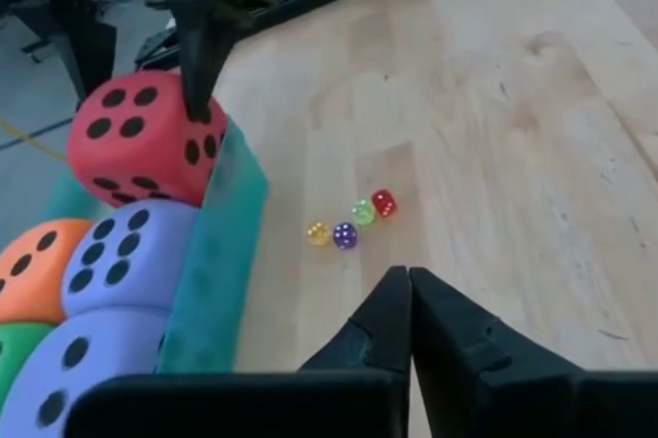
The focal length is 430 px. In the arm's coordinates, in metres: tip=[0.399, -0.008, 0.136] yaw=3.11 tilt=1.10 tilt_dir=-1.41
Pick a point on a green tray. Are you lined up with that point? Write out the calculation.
Green tray: at (213, 282)
Spot straight below the gripper: (487, 423)
Gap right in the image ≈ -0.150 m
Gap up in the image ≈ 0.083 m
Image right, in the arm's axes = (cos(yaw), sin(yaw)) = (cos(3.11), sin(3.11)) = (-1.000, 0.032)
Image up, in the arm's axes = (-sin(yaw), cos(yaw)) = (-0.032, -1.000)
Move = gap right × image right + gap up × image up = -0.150 × (-1.000, 0.032) + 0.083 × (-0.032, -1.000) = (0.147, -0.088) m
Target = tip + move = (0.399, -0.008) + (0.147, -0.088) = (0.546, -0.096) m
Distance to move = √(0.147² + (-0.088)²) = 0.171 m
Lined up (within 0.02 m)? 0.171 ≥ 0.02, so no
